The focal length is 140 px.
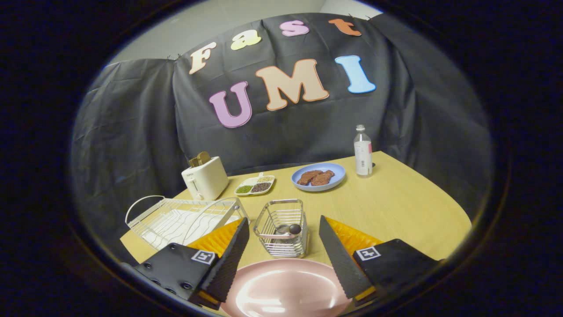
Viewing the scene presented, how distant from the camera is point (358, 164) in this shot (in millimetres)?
461

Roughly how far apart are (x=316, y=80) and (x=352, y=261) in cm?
84.4

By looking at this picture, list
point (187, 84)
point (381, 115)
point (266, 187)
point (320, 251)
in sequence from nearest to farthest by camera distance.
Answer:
point (320, 251)
point (266, 187)
point (381, 115)
point (187, 84)

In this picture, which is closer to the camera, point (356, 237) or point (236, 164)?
point (356, 237)

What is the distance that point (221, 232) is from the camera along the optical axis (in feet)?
0.34

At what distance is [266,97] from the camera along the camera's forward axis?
0.74 m

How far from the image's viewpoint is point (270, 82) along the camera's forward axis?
2.282ft

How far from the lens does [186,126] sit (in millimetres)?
900

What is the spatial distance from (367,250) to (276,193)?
46.6 cm

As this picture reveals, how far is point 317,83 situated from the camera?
654 millimetres

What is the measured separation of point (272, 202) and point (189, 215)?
0.39m

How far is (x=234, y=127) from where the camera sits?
837 mm

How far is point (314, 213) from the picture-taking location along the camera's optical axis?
35.8 centimetres

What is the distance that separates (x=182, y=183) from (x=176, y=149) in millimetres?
328

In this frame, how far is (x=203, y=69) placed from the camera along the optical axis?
2.320 ft

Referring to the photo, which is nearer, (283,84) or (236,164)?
(283,84)

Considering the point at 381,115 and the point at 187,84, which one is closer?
the point at 381,115

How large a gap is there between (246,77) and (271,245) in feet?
3.06

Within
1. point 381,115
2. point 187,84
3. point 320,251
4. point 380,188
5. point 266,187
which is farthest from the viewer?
point 187,84

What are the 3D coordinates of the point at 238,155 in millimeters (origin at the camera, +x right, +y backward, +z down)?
(-299, -904, -67)

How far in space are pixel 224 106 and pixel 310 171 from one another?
70.1cm

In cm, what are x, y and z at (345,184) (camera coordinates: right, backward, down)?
(20.5, -45.2, 7.7)

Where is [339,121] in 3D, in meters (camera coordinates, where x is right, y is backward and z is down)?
(0.300, -0.707, -0.266)
